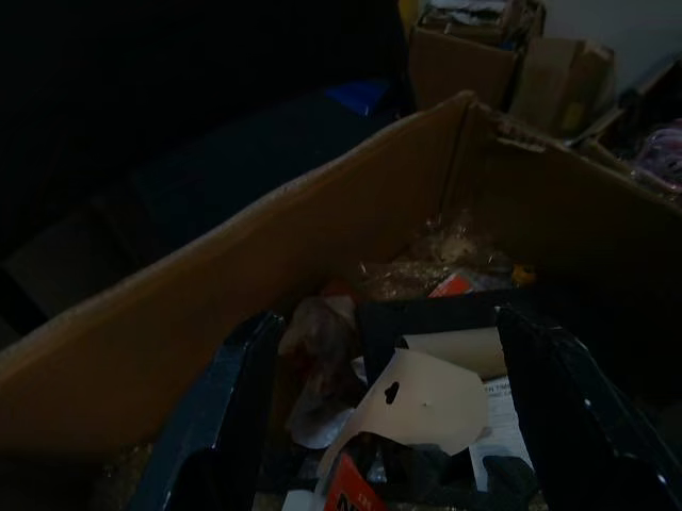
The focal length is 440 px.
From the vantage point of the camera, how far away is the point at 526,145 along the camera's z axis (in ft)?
1.205

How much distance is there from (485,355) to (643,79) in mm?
987

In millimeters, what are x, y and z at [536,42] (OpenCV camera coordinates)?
(411, -459, 930)

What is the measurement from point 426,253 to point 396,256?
3.0 cm

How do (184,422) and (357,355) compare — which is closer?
(184,422)

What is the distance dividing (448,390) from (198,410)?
0.233m

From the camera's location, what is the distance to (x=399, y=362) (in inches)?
11.16

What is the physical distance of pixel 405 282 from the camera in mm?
413

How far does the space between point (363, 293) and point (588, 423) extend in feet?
1.093

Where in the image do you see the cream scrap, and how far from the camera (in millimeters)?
(426, 398), 275 millimeters

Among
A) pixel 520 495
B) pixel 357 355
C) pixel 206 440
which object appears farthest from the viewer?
pixel 357 355

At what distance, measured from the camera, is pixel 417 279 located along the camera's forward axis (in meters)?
0.416

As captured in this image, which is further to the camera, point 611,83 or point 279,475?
point 611,83

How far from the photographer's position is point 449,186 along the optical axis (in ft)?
1.424

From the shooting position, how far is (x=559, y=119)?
944mm

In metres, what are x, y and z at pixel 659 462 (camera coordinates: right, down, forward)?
(0.046, 0.031, 0.063)

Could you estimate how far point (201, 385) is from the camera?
76mm

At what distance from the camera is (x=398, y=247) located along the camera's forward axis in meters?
0.441
